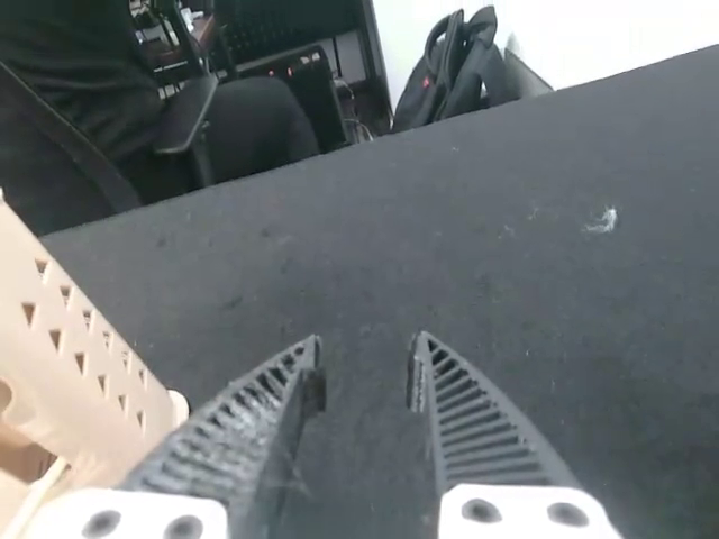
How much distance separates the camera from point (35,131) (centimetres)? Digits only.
62.7
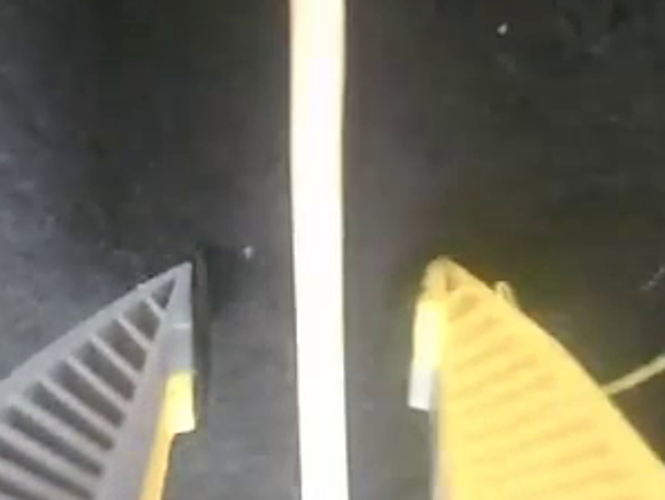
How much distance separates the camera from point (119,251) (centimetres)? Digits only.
13.6
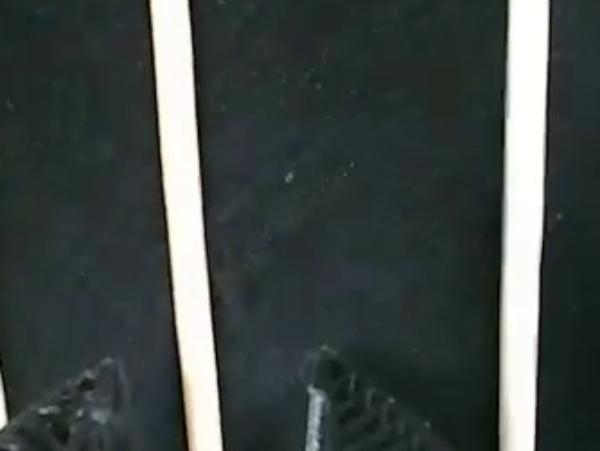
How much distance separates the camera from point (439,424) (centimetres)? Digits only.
14.8
